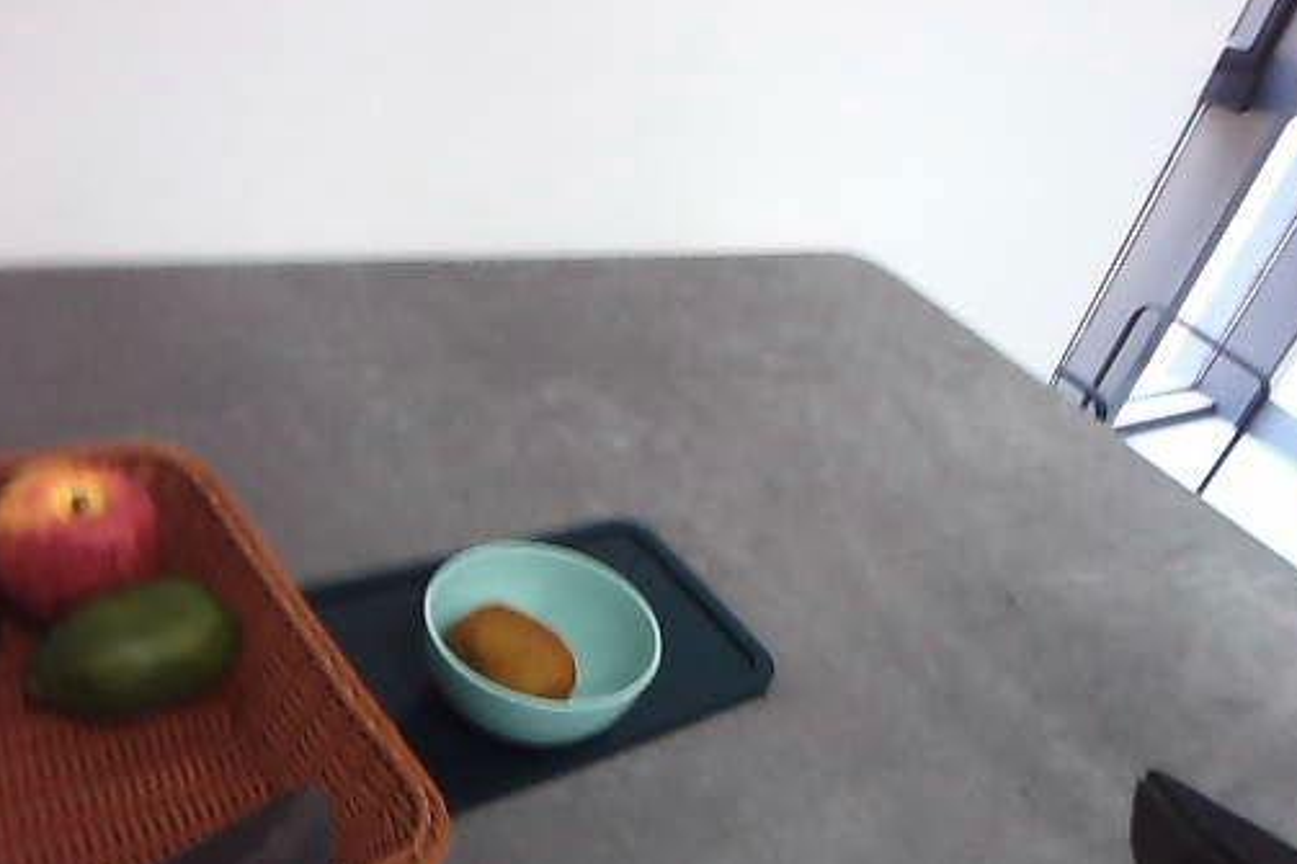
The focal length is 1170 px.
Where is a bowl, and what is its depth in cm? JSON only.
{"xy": [581, 599], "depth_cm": 63.8}
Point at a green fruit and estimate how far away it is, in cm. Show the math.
Position in the image: (145, 646)
Edge pixels: (113, 591), (145, 708)
Apparent size = sqrt((145 - 113)**2 + (708 - 591)**2) = 121 px
Physical size ~ 5.2 cm
Distance = focal length * physical size / apparent size = 1170 * 5.2 / 121 = 50.3 cm
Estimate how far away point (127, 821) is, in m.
0.483
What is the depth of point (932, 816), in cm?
65.5
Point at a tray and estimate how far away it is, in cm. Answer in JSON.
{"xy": [712, 669], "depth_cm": 68.8}
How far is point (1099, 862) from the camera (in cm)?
67.1
